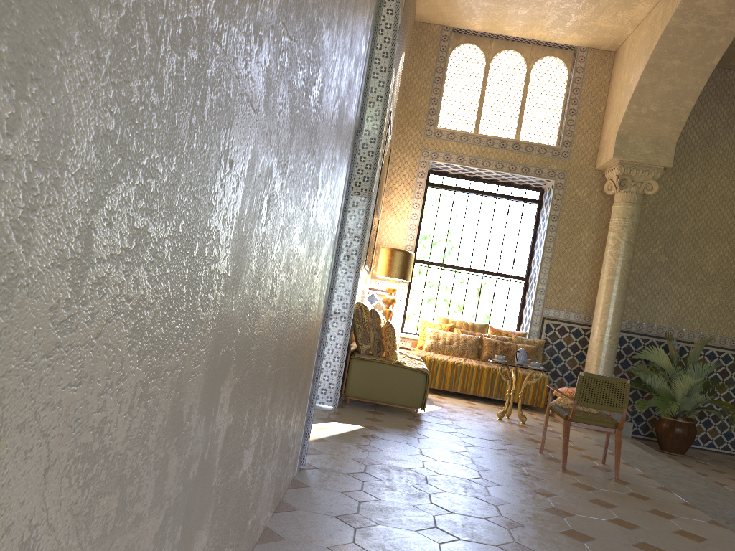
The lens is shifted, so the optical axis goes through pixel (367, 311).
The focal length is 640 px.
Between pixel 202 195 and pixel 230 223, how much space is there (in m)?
0.34

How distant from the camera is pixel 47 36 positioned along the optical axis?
3.16 ft

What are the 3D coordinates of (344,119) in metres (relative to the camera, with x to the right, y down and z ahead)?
(-0.17, -1.42, 4.71)

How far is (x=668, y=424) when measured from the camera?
12567 millimetres

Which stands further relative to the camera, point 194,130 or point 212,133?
point 212,133

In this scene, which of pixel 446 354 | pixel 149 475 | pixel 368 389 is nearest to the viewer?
pixel 149 475

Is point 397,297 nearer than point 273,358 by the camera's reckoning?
No

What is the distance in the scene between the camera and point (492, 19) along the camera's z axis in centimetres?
1348

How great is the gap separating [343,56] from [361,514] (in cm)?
328

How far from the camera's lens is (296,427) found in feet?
16.3

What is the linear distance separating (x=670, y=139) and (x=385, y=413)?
8.39m

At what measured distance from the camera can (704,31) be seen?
11.1 metres

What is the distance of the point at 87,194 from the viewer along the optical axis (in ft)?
3.82

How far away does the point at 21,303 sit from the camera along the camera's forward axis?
1.02 meters

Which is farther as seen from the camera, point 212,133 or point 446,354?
point 446,354

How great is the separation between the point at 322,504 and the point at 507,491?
2.17 metres

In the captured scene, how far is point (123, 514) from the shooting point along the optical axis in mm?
1618

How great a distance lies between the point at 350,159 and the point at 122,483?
4415 millimetres

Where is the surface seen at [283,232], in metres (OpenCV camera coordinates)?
(-0.41, -0.38, 3.10)

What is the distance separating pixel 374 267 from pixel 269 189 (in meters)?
11.6

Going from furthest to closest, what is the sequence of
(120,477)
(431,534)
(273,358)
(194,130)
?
(431,534)
(273,358)
(194,130)
(120,477)

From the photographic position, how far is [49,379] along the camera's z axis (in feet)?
3.74

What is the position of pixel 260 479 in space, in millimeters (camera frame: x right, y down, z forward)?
(-620, 981, 3697)
